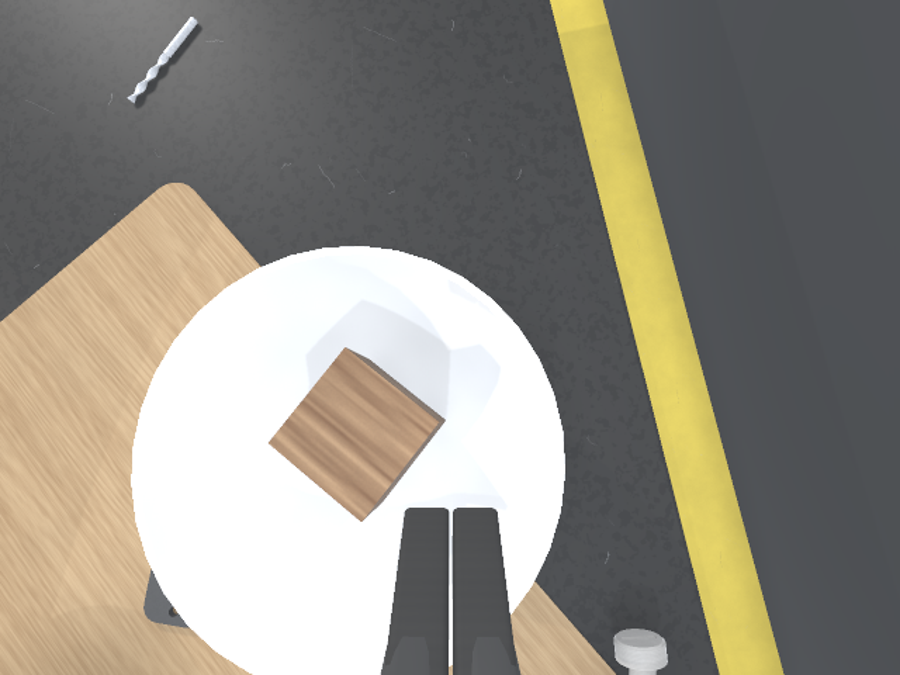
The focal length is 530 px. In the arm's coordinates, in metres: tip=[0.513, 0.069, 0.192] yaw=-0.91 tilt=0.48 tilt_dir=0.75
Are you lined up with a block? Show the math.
Block: pixel (356, 433)
Going straight down, the gripper lands at: (463, 470)
Gap right in the image: about -0.036 m
Gap up in the image: about 0.016 m
Image right, in the arm's axes = (cos(yaw), sin(yaw)) = (cos(-0.91), sin(-0.91)) = (0.614, -0.790)
Image up, in the arm's axes = (-sin(yaw), cos(yaw)) = (0.790, 0.614)
Move = gap right * image right + gap up * image up = -0.036 * (0.614, -0.790) + 0.016 * (0.790, 0.614) = (-0.009, 0.038) m
Target = tip + move = (0.513, 0.069) + (-0.009, 0.038) = (0.504, 0.107) m
Length of the move = sqrt((-0.009)^2 + 0.038^2) = 0.039 m
Lined up (within 0.02 m)? 0.039 >= 0.02, so no
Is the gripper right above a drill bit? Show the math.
Drill bit: pixel (165, 56)
Going straight down, the gripper lands at: (463, 470)
Gap right in the image: about -0.146 m
Gap up in the image: about 0.196 m
Image right, in the arm's axes = (cos(yaw), sin(yaw)) = (cos(-0.91), sin(-0.91)) = (0.614, -0.790)
Image up, in the arm's axes = (-sin(yaw), cos(yaw)) = (0.790, 0.614)
Move = gap right * image right + gap up * image up = -0.146 * (0.614, -0.790) + 0.196 * (0.790, 0.614) = (0.065, 0.236) m
Target = tip + move = (0.513, 0.069) + (0.065, 0.236) = (0.578, 0.305) m
Length of the move = sqrt(0.065^2 + 0.236^2) = 0.245 m
Lined up (within 0.02 m)? 0.245 >= 0.02, so no
